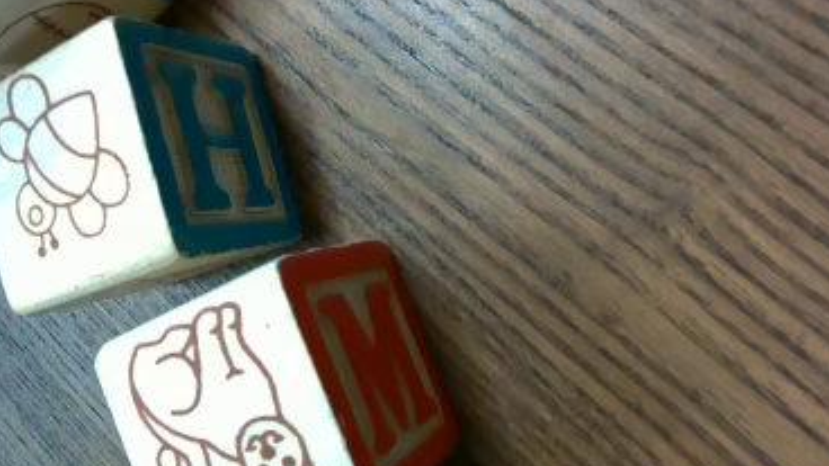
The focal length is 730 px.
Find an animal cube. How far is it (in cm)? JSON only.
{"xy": [271, 388], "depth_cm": 8.2}
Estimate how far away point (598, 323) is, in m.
0.092
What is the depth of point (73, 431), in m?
0.137
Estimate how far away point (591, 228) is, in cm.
9.1
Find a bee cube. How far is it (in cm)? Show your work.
Location: (120, 140)
Edge pixels: (90, 30), (159, 280)
Apparent size = sqrt((159 - 90)^2 + (280 - 30)^2) = 259 px
Real size ≈ 3.0 cm
Distance from the camera = focal length * real size / apparent size = 730 * 3.0 / 259 = 8.5 cm
